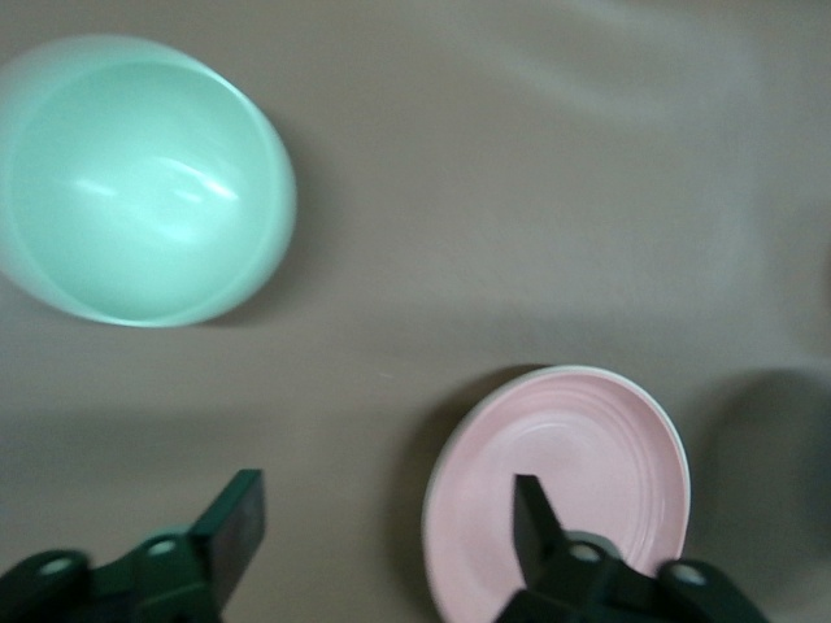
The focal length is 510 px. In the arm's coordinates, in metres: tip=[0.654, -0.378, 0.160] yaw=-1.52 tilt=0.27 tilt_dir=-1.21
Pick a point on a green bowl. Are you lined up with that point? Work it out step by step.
Green bowl: pixel (148, 194)
Going straight down, the gripper lands at: (340, 415)
Offset right in the picture ≈ -0.106 m
Offset up in the picture ≈ 0.134 m
Picture right, in the arm's axes = (cos(yaw), sin(yaw)) = (cos(-1.52), sin(-1.52)) = (0.051, -0.999)
Picture up, in the arm's axes = (-sin(yaw), cos(yaw)) = (0.999, 0.051)
Move = offset right × picture right + offset up × picture up = -0.106 × (0.051, -0.999) + 0.134 × (0.999, 0.051) = (0.128, 0.113) m
Goal = tip + move = (0.654, -0.378) + (0.128, 0.113) = (0.782, -0.265) m
Length of the move = √(0.128² + 0.113²) = 0.171 m
Lined up (within 0.02 m)? 0.171 ≥ 0.02, so no
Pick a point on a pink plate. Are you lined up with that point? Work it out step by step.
Pink plate: pixel (578, 427)
Going straight down, the gripper lands at: (340, 415)
Offset right in the picture ≈ 0.159 m
Offset up in the picture ≈ -0.016 m
Picture right, in the arm's axes = (cos(yaw), sin(yaw)) = (cos(-1.52), sin(-1.52)) = (0.051, -0.999)
Picture up, in the arm's axes = (-sin(yaw), cos(yaw)) = (0.999, 0.051)
Move = offset right × picture right + offset up × picture up = 0.159 × (0.051, -0.999) + (-0.016) × (0.999, 0.051) = (-0.008, -0.160) m
Goal = tip + move = (0.654, -0.378) + (-0.008, -0.160) = (0.646, -0.538) m
Length of the move = √((-0.008)² + (-0.160)²) = 0.160 m
Lined up (within 0.02 m)? 0.160 ≥ 0.02, so no
